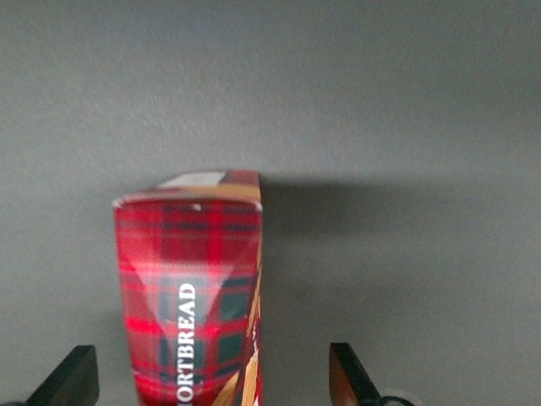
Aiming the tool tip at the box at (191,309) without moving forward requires 0.002 m left and 0.036 m up.
